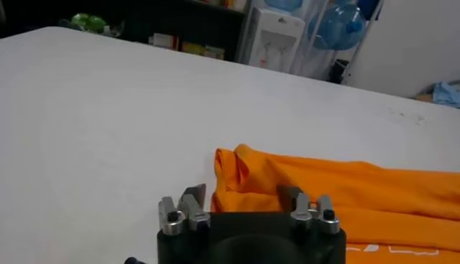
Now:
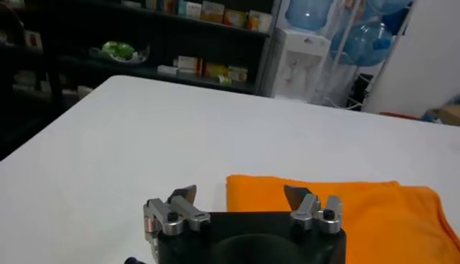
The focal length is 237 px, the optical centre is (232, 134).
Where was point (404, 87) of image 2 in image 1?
[379, 75]
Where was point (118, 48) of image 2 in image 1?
[90, 21]
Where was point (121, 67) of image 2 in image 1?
hidden
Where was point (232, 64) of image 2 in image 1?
[209, 44]
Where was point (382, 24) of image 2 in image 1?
[358, 9]
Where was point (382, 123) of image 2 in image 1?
[327, 87]
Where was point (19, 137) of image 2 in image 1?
out of view
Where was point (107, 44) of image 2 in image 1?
[77, 15]
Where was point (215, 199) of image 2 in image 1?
[112, 124]
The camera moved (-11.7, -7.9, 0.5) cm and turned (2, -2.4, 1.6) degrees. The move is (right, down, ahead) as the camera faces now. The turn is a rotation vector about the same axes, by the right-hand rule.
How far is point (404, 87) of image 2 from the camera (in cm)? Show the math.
In image 1: (379, 75)
Lens distortion: small
Without the rotation = (379, 75) rotated by (-2, 2.4, -1.6) degrees = (390, 78)
Shift in x = 390 - 404 = -14 px
Pixels from centre = 390 - 232 = 158 px
Depth = (focal length * move right - pixels from centre * move ahead) / shift = (237 * (-11.7) - 158 * 0.5) / (-14) = (-2772.9 - 79) / (-14) = -2851.9 / (-14) = 203.7 cm
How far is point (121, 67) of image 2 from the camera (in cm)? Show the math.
In image 1: hidden, so can't triangulate
Depth by eye: about 157.3 cm
